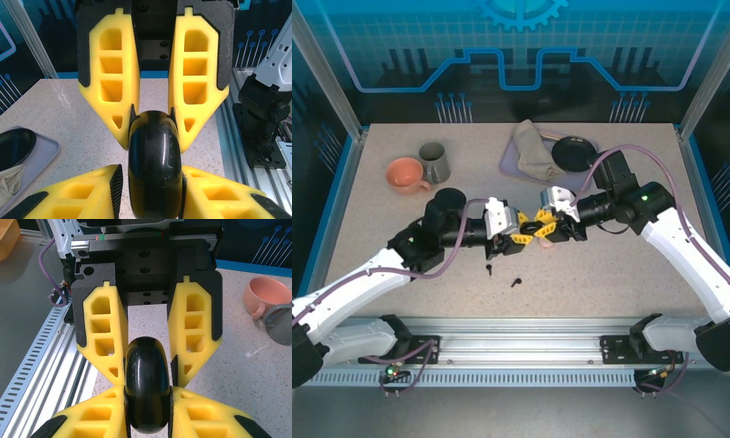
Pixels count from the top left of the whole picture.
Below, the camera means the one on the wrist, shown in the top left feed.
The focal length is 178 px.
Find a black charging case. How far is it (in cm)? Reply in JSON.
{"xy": [154, 169], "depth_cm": 5.8}
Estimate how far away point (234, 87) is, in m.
0.573
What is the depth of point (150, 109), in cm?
53.9
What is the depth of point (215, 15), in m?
0.078
